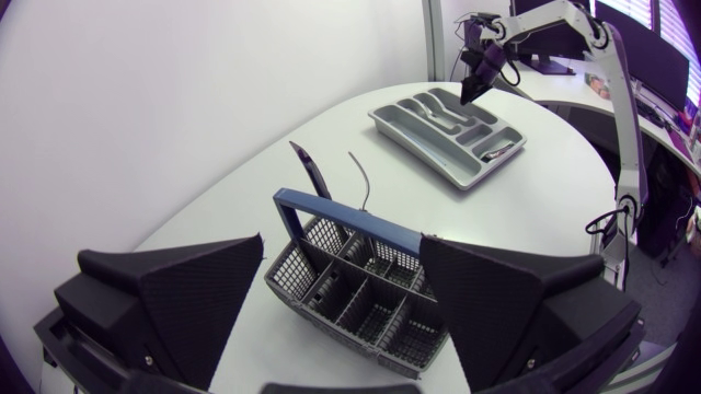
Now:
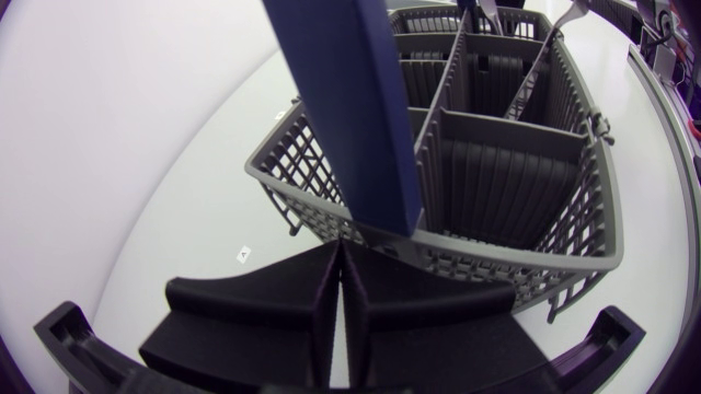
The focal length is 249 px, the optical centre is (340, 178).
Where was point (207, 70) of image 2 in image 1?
[254, 121]
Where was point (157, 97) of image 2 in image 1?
[209, 134]
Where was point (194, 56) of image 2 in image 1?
[247, 106]
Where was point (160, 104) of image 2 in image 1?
[210, 139]
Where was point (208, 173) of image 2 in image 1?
[236, 217]
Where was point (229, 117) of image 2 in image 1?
[262, 172]
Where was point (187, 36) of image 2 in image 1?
[245, 88]
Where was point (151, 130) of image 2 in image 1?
[198, 158]
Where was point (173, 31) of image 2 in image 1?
[234, 80]
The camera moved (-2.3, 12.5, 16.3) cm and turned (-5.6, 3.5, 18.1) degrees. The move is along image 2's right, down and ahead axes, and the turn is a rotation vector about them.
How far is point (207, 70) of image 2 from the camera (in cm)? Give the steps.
Same point in image 1: (254, 121)
Lens distortion: too large to triangulate
Depth by eye ≈ 51.7 cm
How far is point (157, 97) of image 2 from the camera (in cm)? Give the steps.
Same point in image 1: (209, 134)
Lens distortion: too large to triangulate
Depth by eye ≈ 42.8 cm
